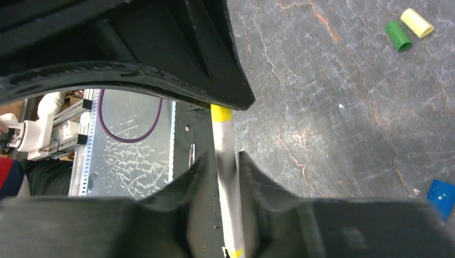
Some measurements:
The pale yellow cap near (411, 18) is on the left or the right of the end effector?
Answer: right
How much reach is still needed along the approach axis to get level with the pale yellow cap near (411, 18)? Answer in meters. Number only.
Answer: 0.148
